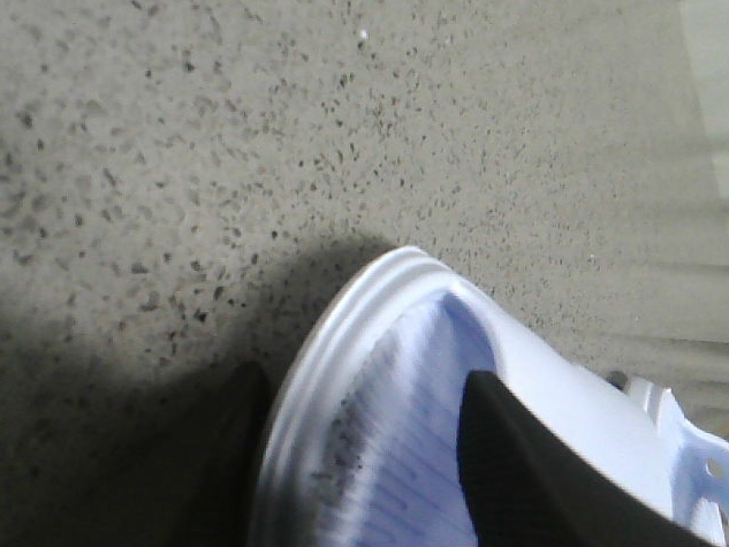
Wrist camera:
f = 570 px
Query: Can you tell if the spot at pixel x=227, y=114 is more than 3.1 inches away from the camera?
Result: yep
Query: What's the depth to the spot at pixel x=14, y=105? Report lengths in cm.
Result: 9.3 centimetres
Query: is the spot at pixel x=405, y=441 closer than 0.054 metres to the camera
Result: nope
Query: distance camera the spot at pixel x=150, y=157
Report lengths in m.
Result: 0.111 metres
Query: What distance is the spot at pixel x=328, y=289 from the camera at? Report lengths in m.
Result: 0.149 metres
